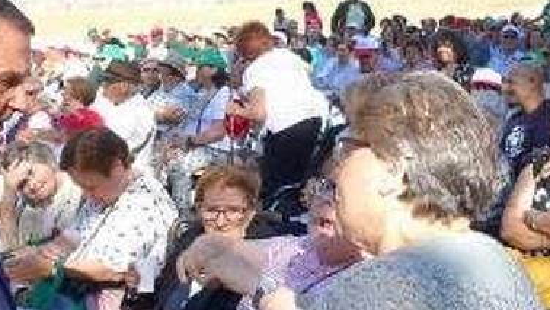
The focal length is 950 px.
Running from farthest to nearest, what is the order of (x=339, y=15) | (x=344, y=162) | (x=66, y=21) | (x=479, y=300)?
(x=66, y=21), (x=339, y=15), (x=344, y=162), (x=479, y=300)

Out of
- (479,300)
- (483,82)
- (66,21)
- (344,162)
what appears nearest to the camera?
(479,300)

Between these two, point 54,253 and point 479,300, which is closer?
point 479,300

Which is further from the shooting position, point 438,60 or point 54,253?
point 438,60

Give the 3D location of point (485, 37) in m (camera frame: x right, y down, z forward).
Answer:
(2.98, -1.67, 13.21)

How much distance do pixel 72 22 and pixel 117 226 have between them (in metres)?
28.9

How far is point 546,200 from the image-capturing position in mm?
4295

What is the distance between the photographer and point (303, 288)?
2.78 m

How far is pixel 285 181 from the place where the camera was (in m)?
7.14

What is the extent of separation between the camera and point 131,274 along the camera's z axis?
4284 millimetres

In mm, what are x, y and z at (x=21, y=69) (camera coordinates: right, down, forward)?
(-515, -176, 2015)

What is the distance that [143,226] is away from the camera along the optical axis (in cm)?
434

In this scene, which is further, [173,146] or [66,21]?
[66,21]

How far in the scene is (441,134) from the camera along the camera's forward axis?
163 centimetres

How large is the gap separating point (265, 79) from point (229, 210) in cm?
329

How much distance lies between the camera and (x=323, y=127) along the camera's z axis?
7499 mm

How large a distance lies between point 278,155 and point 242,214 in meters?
3.26

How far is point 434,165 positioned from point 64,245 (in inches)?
130

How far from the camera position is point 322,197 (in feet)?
11.7

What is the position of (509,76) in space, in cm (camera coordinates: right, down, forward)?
(165, -56, 655)

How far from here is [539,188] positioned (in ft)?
14.2

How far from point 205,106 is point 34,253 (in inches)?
176

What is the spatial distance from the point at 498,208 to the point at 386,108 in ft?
11.7
